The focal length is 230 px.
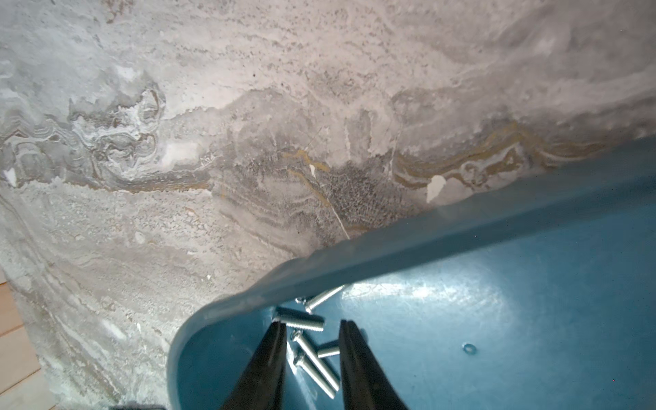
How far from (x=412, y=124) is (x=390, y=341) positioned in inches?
4.39

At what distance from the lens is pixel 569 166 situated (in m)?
0.094

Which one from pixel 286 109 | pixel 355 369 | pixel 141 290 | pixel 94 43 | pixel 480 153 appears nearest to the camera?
pixel 355 369

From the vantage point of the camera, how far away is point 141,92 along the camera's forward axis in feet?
0.514

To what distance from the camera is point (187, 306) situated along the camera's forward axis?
0.186 meters

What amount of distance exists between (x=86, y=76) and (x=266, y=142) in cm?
15.5

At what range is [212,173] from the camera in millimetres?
152

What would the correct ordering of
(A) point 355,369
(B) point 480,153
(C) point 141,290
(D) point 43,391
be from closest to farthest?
(A) point 355,369
(B) point 480,153
(C) point 141,290
(D) point 43,391

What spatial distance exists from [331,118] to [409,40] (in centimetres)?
4.6

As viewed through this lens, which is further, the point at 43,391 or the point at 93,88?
the point at 43,391

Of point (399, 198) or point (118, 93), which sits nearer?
point (399, 198)

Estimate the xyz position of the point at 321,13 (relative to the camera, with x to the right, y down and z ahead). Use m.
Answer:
(0.003, -0.086, 0.112)

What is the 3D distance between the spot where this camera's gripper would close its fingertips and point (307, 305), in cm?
4.6

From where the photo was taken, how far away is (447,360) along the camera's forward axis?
12.3 cm

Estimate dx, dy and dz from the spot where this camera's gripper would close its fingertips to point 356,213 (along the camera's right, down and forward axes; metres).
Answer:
(0.022, -0.045, 0.031)

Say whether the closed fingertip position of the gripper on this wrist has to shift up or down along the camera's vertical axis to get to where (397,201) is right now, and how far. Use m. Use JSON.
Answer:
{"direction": "up", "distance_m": 0.051}

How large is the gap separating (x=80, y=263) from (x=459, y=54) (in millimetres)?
336

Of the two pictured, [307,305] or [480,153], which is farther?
[307,305]

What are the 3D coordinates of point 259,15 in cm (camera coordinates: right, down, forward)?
(-2.9, -9.2, 12.1)

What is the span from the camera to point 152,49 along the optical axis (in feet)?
0.482

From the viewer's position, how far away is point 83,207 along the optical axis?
0.203 meters

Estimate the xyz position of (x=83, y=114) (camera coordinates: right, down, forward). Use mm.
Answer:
(-181, -64, 180)

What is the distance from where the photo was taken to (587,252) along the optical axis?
0.095 m

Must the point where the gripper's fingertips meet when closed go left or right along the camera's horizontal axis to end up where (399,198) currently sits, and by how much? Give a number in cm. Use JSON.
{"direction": "right", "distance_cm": 4.3}

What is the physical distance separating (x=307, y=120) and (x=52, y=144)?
237mm

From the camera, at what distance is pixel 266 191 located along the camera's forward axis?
0.464 ft

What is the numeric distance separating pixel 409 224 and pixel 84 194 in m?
0.263
